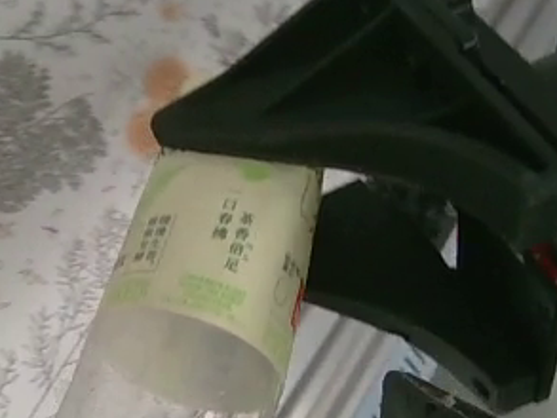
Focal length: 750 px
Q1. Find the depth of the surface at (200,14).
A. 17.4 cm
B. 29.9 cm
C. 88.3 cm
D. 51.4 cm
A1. D

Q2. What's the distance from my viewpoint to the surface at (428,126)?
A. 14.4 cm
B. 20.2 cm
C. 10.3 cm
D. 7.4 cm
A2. B

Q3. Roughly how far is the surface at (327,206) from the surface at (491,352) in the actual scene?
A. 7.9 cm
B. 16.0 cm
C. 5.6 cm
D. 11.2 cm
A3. A

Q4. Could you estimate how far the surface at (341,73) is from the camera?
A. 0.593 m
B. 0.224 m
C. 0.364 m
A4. B

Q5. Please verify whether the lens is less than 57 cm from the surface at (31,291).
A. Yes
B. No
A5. A

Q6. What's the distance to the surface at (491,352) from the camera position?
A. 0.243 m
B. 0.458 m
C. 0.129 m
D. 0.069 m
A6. A

